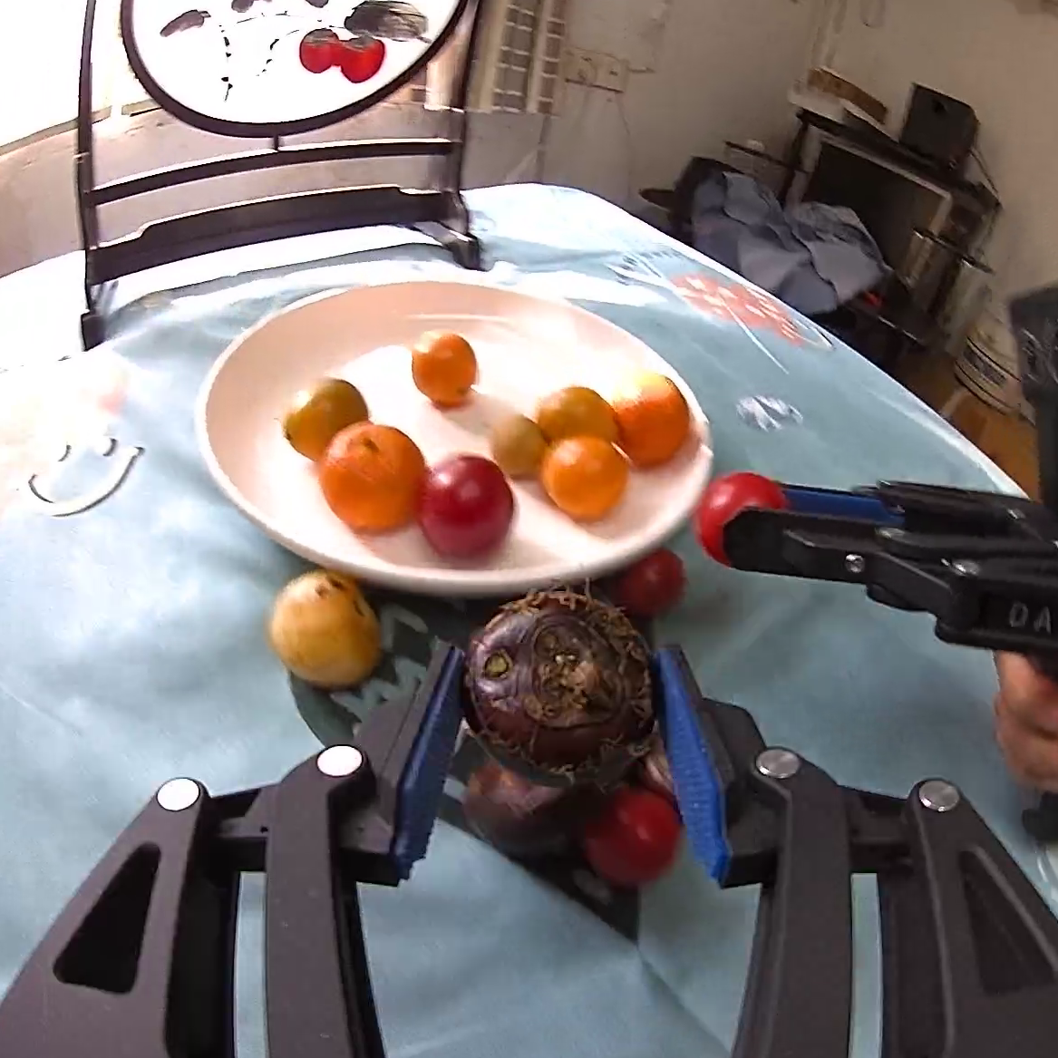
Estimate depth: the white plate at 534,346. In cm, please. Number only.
35.5
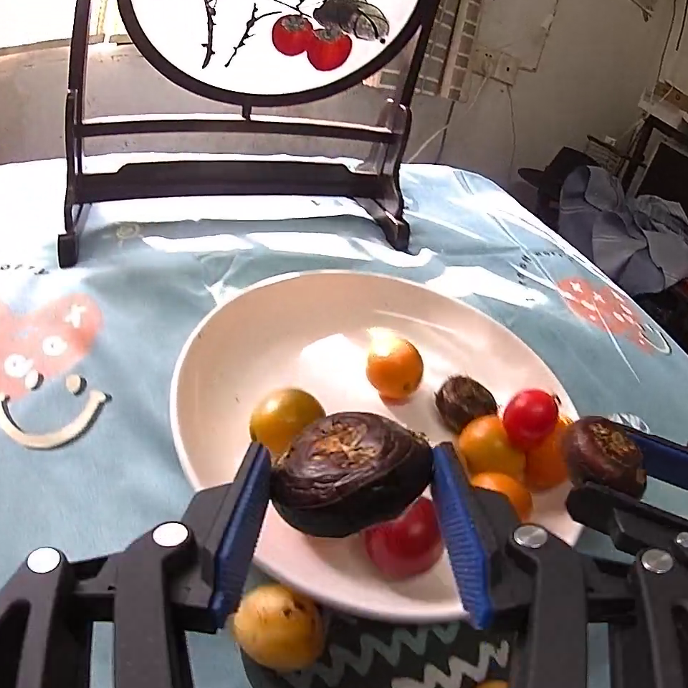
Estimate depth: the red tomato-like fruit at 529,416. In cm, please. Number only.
21.8
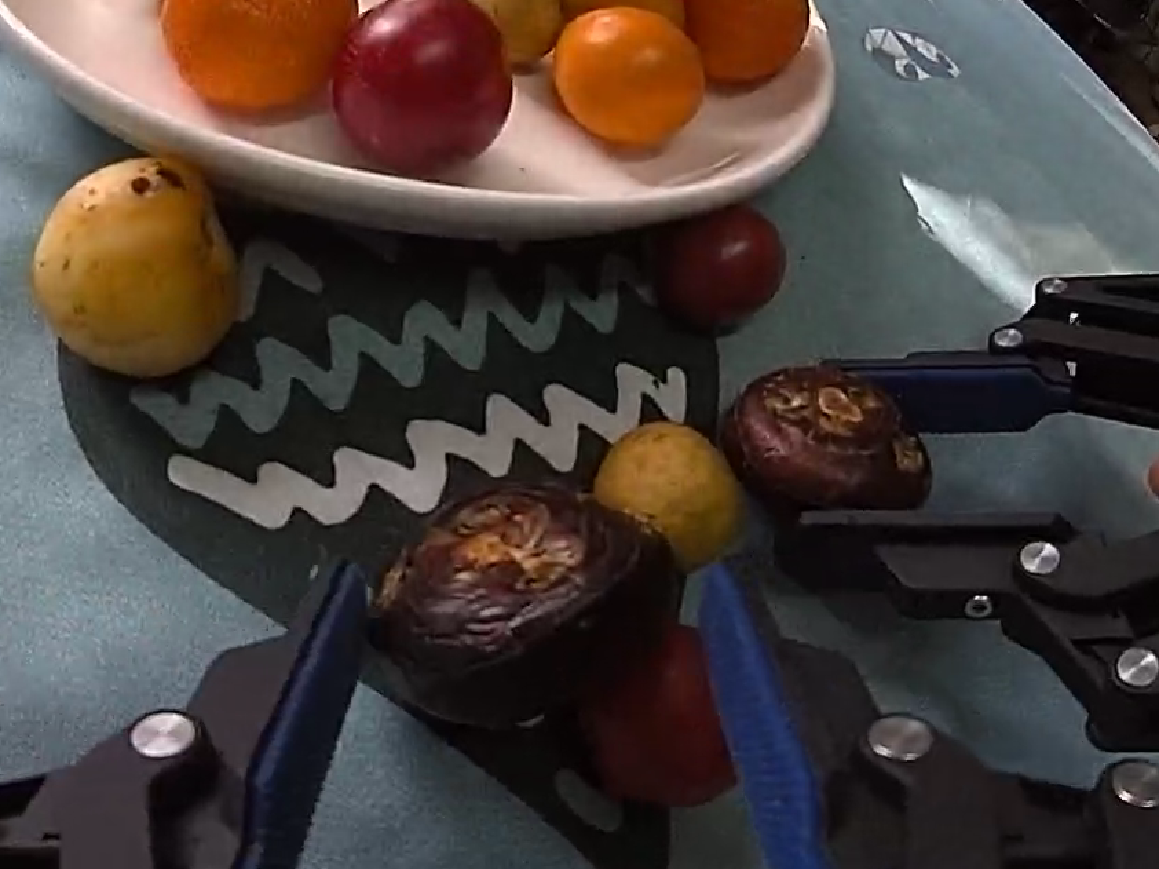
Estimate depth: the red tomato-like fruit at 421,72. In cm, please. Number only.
15.9
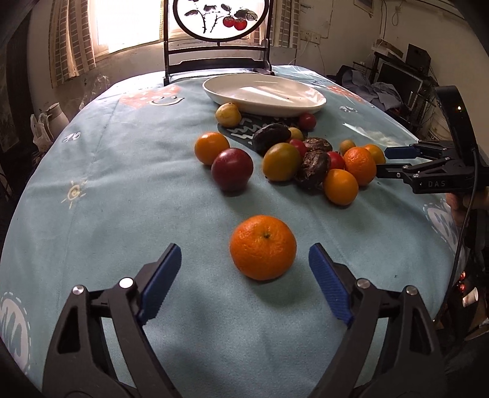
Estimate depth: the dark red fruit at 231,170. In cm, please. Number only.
16.0
